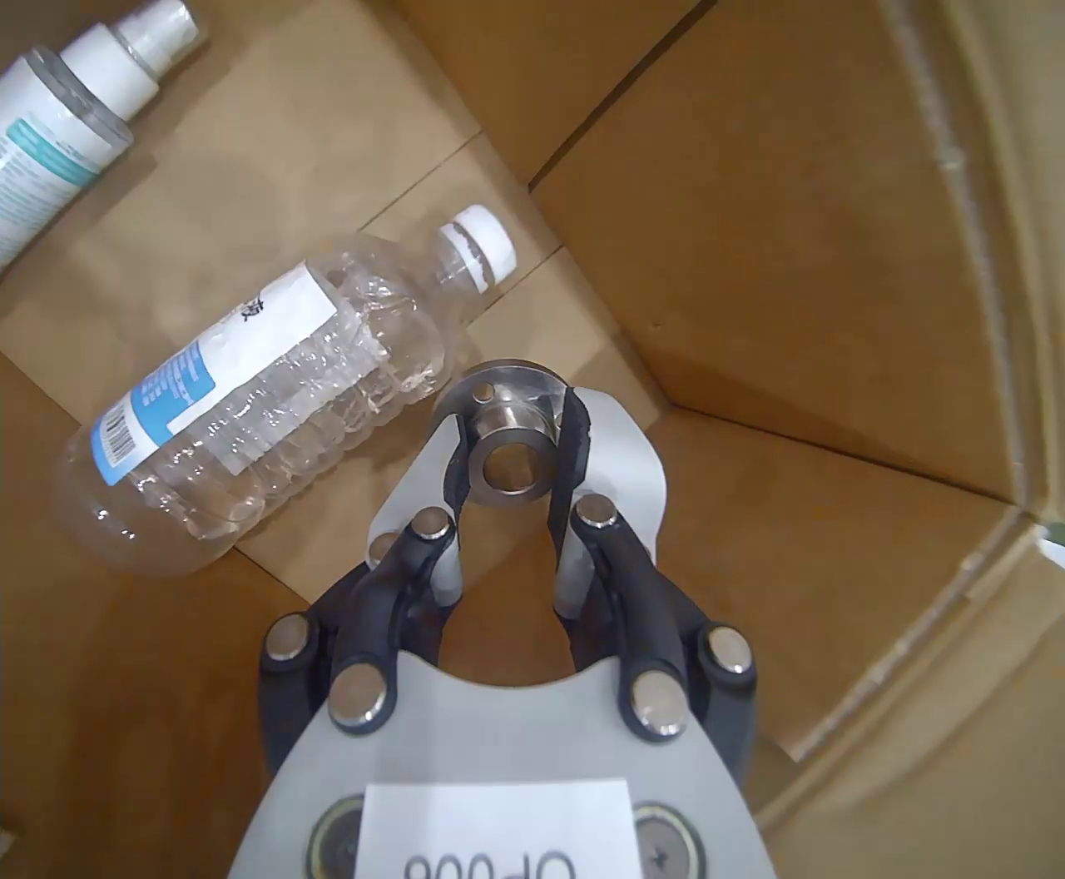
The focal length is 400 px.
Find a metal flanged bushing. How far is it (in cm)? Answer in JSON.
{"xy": [508, 404], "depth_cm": 12.3}
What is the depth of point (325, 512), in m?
0.201
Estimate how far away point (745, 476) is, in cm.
15.9
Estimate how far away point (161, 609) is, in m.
0.140
